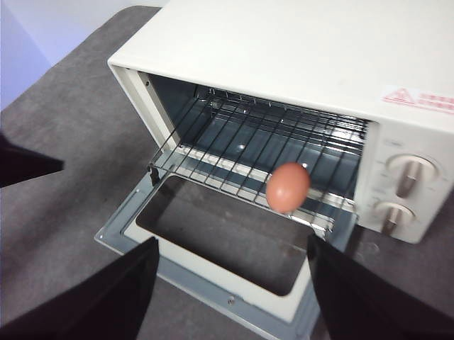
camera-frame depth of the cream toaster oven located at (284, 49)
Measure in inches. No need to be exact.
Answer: Depth: 12 in.
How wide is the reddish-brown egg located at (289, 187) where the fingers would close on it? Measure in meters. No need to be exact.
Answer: My estimate is 0.05 m.
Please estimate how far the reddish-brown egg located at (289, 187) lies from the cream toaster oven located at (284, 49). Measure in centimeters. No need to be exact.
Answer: About 14 cm apart.
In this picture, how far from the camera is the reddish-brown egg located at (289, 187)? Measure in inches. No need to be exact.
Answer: 13 in.
